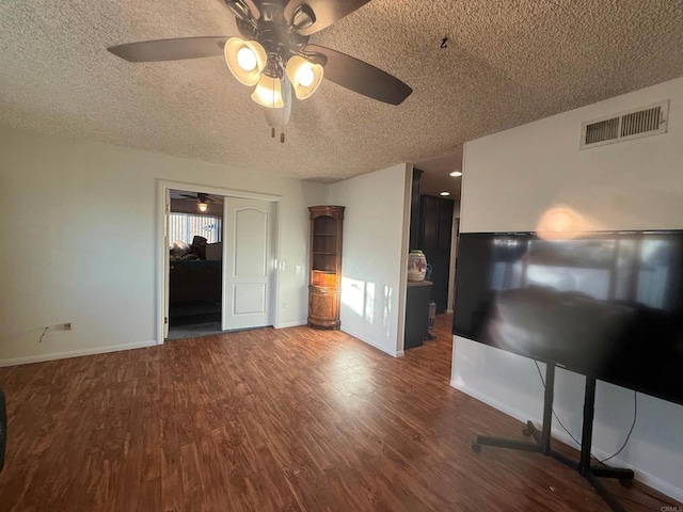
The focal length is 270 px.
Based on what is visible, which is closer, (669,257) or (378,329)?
(669,257)

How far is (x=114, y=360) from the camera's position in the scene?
3.01 m

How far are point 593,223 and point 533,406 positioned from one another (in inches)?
57.4

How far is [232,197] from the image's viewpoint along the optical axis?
157 inches

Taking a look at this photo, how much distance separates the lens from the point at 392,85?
1.29 m

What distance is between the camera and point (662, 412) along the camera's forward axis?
61.7 inches

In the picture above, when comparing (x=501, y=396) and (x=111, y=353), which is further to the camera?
(x=111, y=353)

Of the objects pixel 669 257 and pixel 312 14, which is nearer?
pixel 312 14

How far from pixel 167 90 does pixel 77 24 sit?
575mm

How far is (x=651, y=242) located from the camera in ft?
4.34

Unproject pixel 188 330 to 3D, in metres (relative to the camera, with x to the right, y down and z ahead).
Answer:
(-2.31, 1.12, 4.09)

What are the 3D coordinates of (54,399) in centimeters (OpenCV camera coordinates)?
(-238, 119, 224)

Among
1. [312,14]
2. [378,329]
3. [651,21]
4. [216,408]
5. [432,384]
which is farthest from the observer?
[378,329]

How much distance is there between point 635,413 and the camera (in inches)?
65.5

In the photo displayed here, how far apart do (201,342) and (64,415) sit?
1.59m

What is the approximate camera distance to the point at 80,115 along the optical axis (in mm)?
2365

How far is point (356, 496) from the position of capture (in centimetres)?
148

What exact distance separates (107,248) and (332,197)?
312cm

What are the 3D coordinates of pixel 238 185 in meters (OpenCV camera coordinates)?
(-1.48, -1.02, 3.90)

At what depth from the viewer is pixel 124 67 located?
1673mm

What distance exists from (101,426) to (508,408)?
3.16m

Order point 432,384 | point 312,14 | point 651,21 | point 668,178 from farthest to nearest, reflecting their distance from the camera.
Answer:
1. point 432,384
2. point 668,178
3. point 651,21
4. point 312,14

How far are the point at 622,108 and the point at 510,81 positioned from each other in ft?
2.56
